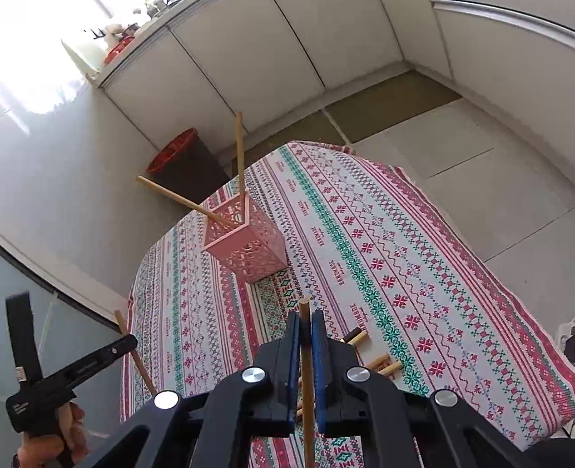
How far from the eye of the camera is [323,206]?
43.1cm

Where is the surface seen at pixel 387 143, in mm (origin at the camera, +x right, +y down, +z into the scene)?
(325, -305, 857)

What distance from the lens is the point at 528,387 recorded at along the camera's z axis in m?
0.151

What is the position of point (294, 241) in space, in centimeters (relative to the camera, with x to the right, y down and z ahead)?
(1.1, 1.1, 41.6)

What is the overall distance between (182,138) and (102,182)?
436mm

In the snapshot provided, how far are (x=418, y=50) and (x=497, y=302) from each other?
1.068 meters

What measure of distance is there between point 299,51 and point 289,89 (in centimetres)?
18.5

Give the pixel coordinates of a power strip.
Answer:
(565,332)

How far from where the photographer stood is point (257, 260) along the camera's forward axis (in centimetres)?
37.3

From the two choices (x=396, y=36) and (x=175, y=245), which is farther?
(x=396, y=36)

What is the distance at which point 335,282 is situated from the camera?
33.8 centimetres

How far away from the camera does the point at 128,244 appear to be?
2.700 feet

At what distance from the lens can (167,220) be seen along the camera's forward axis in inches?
42.37

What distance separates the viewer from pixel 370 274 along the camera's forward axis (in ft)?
1.046

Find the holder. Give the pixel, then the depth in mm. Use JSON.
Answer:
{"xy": [247, 252], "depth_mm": 360}

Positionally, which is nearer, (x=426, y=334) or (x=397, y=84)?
(x=426, y=334)

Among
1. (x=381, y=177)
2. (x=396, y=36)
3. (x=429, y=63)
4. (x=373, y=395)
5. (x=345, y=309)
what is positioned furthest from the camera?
(x=396, y=36)

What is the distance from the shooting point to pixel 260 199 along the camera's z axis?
1.706 feet

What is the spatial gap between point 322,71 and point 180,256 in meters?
0.976
